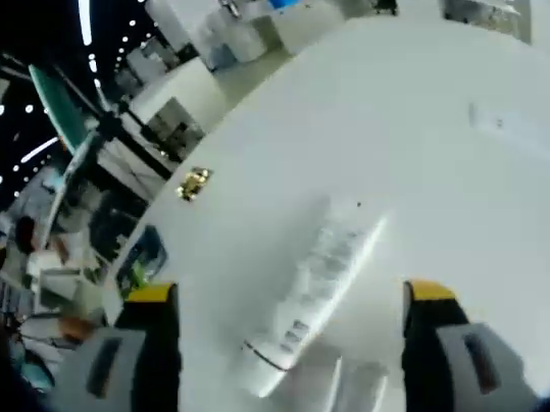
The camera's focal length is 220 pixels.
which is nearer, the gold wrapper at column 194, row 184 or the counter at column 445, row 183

the counter

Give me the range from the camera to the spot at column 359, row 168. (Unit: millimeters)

209mm

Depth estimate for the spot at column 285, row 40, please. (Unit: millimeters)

2065mm

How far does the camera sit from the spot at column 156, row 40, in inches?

126.8in

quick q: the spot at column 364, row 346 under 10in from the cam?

yes

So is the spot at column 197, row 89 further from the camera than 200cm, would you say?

no

